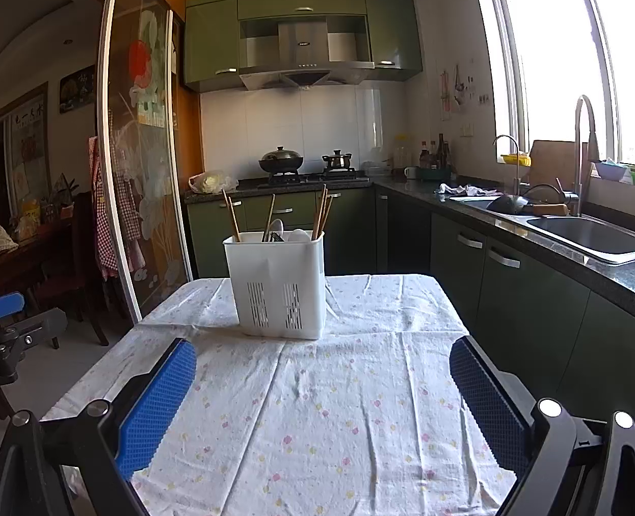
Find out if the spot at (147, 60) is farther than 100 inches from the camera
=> no
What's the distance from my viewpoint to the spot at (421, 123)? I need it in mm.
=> approx. 2191 millimeters
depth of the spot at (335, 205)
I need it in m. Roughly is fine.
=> approx. 2.04 meters
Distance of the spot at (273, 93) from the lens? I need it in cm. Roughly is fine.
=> approx. 227 centimeters
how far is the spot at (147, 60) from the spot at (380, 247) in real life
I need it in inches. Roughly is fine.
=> approx. 72 inches
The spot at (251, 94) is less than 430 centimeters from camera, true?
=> yes
